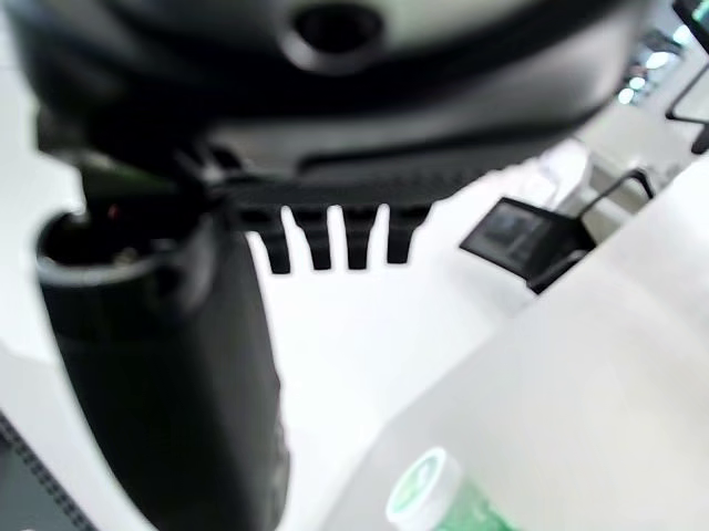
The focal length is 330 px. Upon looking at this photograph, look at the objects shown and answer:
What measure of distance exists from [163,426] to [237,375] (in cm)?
1.4

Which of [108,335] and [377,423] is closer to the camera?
[108,335]

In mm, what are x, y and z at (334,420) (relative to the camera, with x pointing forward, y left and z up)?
(759, 45, -328)

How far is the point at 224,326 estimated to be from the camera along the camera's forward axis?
0.06 metres

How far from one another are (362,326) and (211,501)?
817 millimetres

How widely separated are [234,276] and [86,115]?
0.106 ft

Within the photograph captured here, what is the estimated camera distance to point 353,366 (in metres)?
0.82

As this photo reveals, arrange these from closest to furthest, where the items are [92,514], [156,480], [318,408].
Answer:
[156,480] → [92,514] → [318,408]

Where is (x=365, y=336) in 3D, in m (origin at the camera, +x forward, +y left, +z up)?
(0.867, -0.030, -0.156)

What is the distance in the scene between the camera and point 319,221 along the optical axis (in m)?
0.11

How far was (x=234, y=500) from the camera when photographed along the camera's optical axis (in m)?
0.07

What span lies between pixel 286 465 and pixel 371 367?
764 mm

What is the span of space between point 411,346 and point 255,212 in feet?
2.79

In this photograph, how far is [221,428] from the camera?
6.3cm

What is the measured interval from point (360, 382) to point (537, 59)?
81.7 centimetres

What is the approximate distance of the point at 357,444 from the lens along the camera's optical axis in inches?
29.25

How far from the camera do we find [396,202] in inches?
3.08

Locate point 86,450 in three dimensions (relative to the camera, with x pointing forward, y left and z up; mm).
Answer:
(597, 479, -313)

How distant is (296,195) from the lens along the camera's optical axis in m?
0.07

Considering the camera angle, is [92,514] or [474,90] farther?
[92,514]

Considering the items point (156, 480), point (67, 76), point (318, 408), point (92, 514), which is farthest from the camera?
point (318, 408)

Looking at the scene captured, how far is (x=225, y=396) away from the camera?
0.06m

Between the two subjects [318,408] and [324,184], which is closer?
[324,184]
